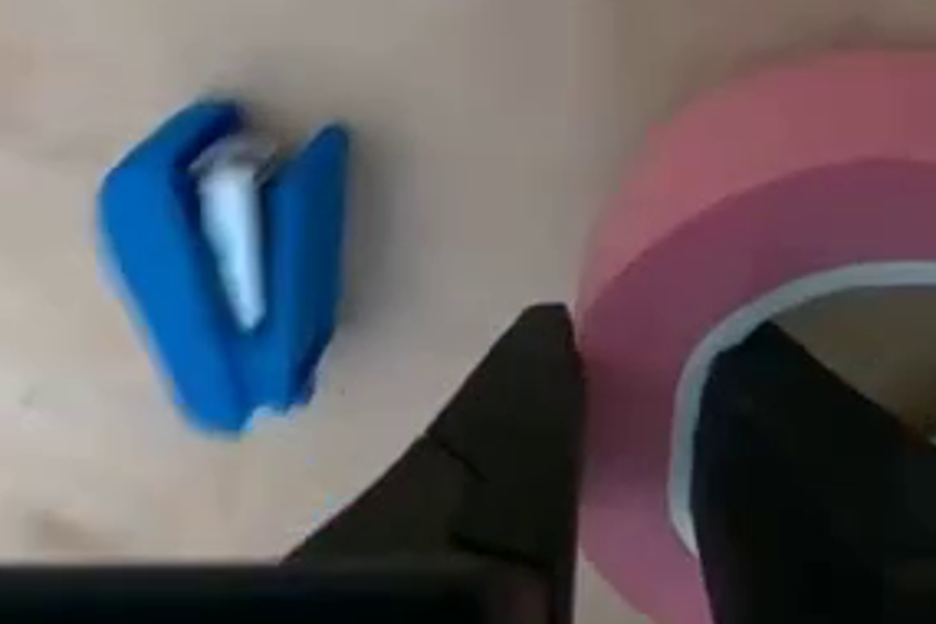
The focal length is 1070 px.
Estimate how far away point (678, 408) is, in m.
0.10
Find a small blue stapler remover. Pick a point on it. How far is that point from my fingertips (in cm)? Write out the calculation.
Where the fingertips would meet: at (624, 342), depth ~ 10.9 cm
Small blue stapler remover: at (228, 261), depth ~ 12.1 cm
Ahead = object depth - fingertip depth = 12.1 - 10.9 = 1.2 cm
Right of the fingertips ~ -4.4 cm
Down from the fingertips ~ -0.7 cm
Total distance = sqrt(ahead**2 + right**2 + down**2) = sqrt(1.2**2 + (-4.4)**2 + (-0.7)**2) = 4.6 cm
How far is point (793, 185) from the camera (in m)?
0.09
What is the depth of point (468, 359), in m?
0.14
